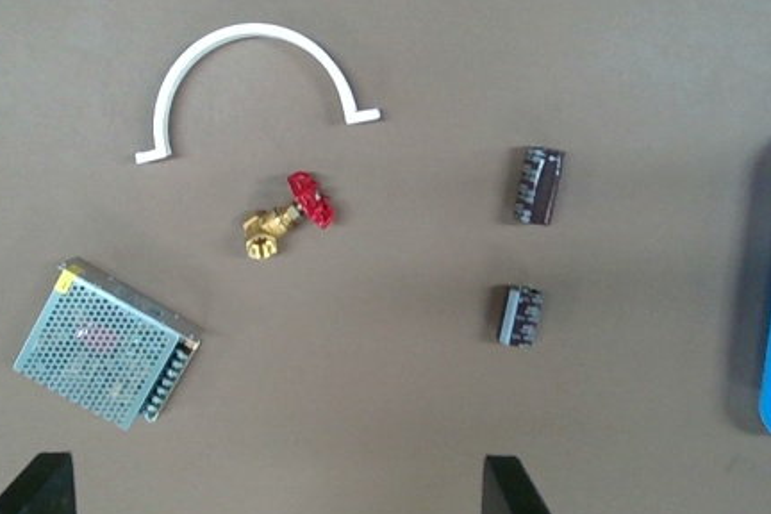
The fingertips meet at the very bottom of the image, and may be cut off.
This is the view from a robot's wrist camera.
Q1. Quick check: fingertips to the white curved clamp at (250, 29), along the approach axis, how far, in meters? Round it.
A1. 0.40 m

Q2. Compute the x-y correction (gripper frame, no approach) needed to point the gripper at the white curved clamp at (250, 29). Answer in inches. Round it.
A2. Left 2 in, up 7 in

